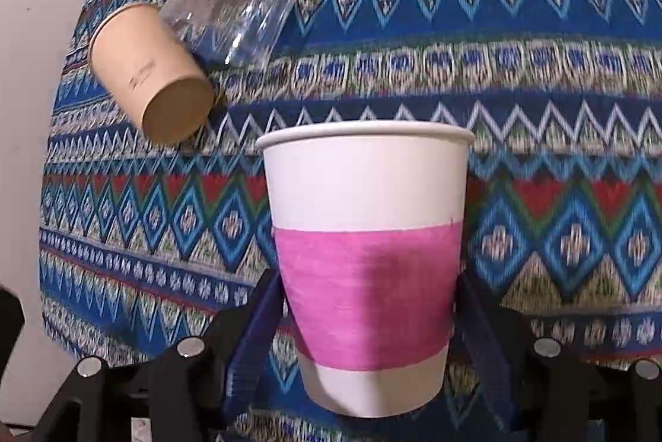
Suppose someone pokes the brown paper cup at (x=138, y=60) so it slides right in the picture; does it go away from the centre or toward the centre of the frame? Answer in JSON.
Answer: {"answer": "toward the centre"}
Would choosing the brown paper cup at (x=138, y=60) be an error if the request was for whichever of the brown paper cup at (x=138, y=60) and the pink-banded paper cup at (x=365, y=199) is further right in the image? Answer in JSON.
Answer: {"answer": "yes"}
